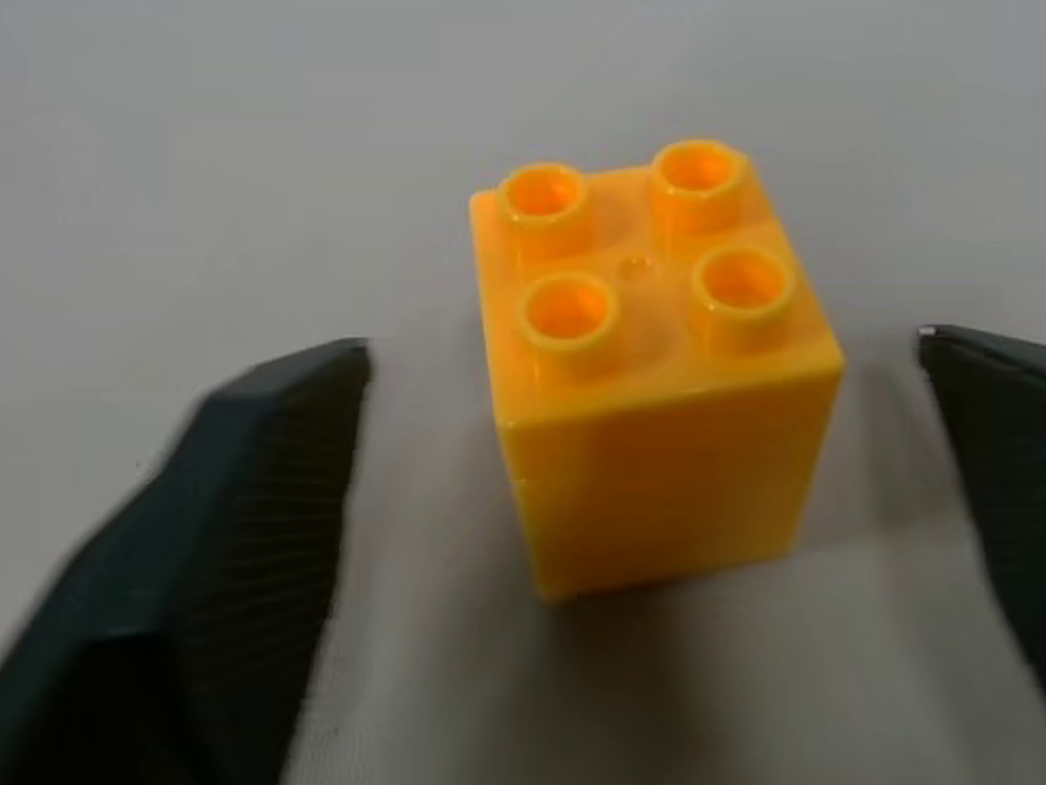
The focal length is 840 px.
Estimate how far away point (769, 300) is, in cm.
8.4
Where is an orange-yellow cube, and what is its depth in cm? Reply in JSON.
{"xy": [665, 355], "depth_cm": 7.9}
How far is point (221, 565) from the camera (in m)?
0.061
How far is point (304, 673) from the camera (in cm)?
7.5
